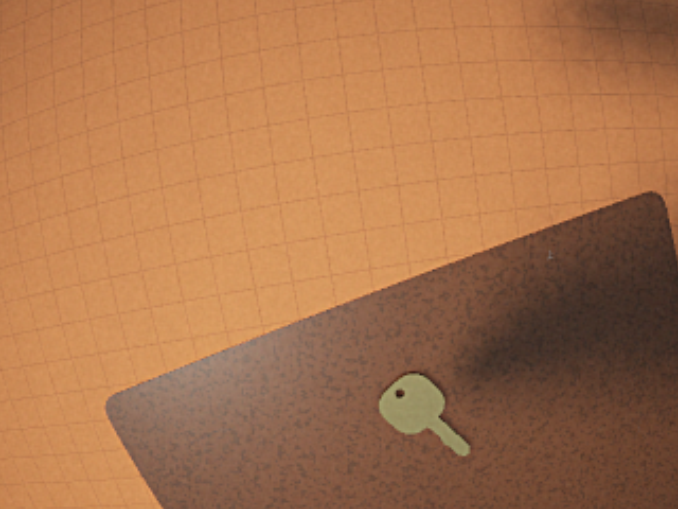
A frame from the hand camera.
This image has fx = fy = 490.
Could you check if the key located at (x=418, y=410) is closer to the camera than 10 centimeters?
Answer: Nope.
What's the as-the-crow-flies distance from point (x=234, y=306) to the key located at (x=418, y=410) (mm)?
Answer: 84 millimeters.
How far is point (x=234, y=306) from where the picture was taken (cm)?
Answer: 18.7 centimeters.
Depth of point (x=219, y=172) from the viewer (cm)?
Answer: 18.1 centimeters.
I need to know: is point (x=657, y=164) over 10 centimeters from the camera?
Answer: Yep.
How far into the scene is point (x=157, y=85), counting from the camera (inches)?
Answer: 7.0 inches.
